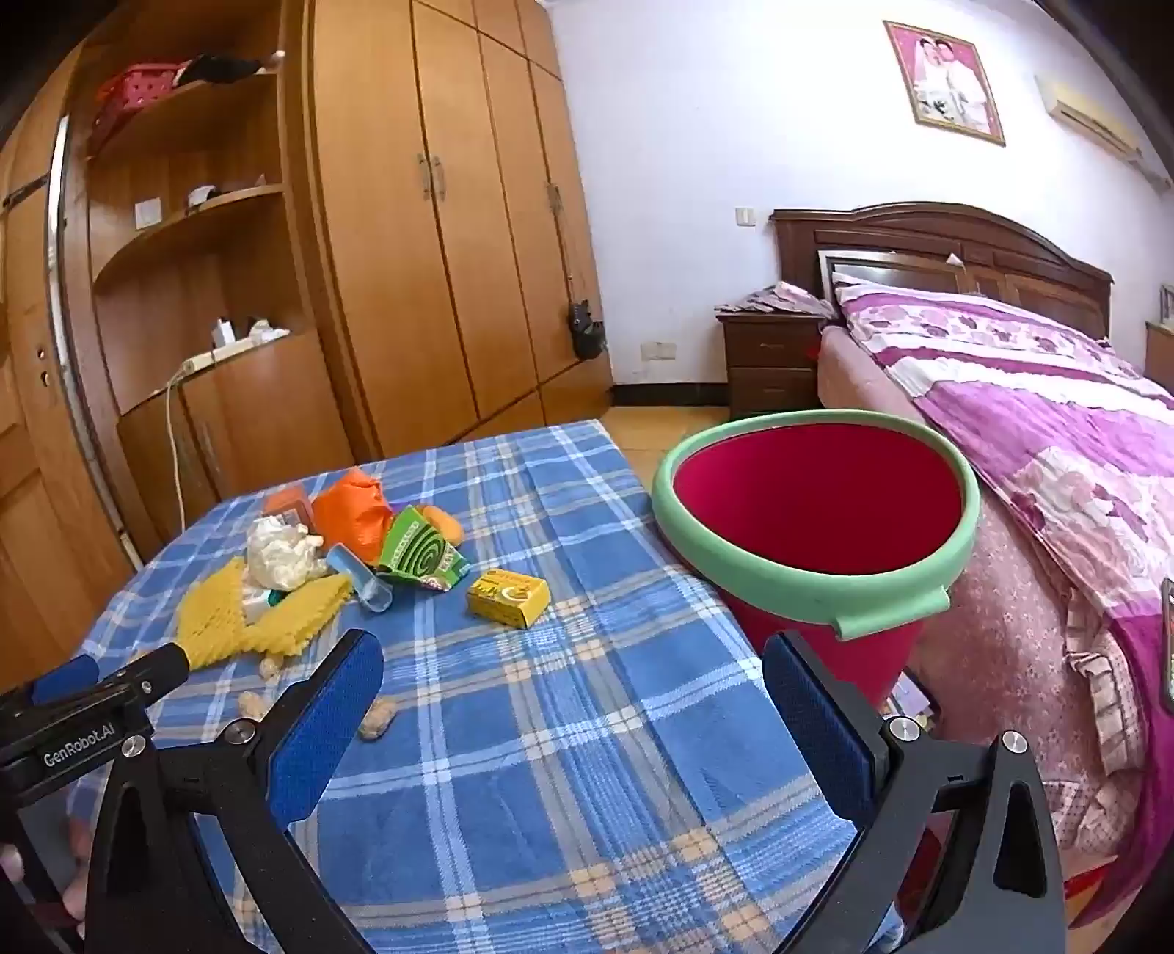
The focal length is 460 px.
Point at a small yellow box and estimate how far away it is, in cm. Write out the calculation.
Pixel: (507, 597)
Opposite edges: (468, 589), (546, 607)
Size in pixels = sqrt((546 - 468)**2 + (607 - 589)**2) = 80 px
Actual size ~ 4.6 cm
Distance = focal length * actual size / size in pixels = 460 * 4.6 / 80 = 26.4 cm
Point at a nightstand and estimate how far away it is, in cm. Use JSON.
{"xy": [772, 352], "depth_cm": 168.0}
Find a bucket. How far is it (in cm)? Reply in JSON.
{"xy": [829, 525], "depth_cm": 40.8}
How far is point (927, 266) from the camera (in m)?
1.361
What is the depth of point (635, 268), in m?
2.038
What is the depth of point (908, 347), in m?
1.014
